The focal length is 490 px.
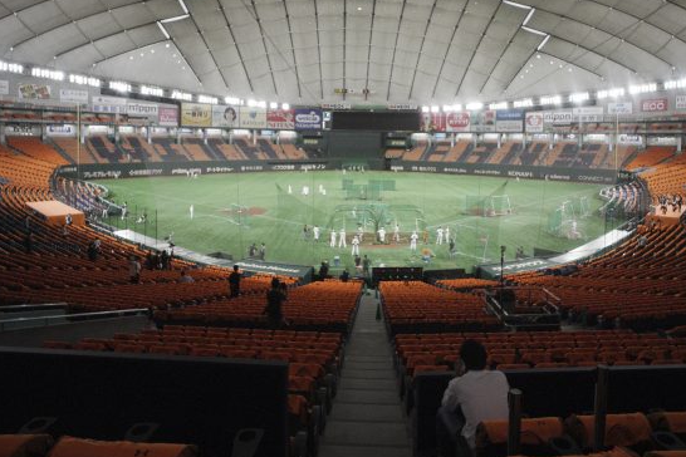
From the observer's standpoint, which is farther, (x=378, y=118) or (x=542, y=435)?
(x=378, y=118)

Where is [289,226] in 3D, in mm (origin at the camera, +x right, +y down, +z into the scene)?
(-3213, -335, 30983)

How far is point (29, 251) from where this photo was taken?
1820 centimetres

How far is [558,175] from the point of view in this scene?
176 ft

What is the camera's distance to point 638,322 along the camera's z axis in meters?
9.36

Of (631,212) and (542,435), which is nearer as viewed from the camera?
(542,435)

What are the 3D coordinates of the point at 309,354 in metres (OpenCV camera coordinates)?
(-0.38, 1.49, 6.37)

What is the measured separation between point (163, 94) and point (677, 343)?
62712 mm

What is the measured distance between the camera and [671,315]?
31.1 ft

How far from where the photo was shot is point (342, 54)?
58.2m

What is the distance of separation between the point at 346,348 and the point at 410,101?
61364mm

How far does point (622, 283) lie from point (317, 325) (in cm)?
1035

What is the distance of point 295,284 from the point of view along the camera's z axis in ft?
63.0

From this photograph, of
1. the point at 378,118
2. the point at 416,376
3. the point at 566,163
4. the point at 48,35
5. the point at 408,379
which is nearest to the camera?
the point at 416,376

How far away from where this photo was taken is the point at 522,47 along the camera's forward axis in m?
50.8

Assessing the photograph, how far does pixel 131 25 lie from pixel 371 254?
37.7m

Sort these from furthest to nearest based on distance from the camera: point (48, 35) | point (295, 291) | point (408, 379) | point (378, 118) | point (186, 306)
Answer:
point (378, 118) → point (48, 35) → point (295, 291) → point (186, 306) → point (408, 379)

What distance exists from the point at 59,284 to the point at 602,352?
1219 cm

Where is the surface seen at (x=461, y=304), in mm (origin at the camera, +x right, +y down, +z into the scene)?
(2993, 1800, 12398)

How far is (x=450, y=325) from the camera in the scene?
9.68 m

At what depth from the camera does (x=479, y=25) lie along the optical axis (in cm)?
4784

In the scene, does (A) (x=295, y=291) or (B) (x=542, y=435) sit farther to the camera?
(A) (x=295, y=291)

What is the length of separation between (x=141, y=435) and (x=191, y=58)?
58564 millimetres
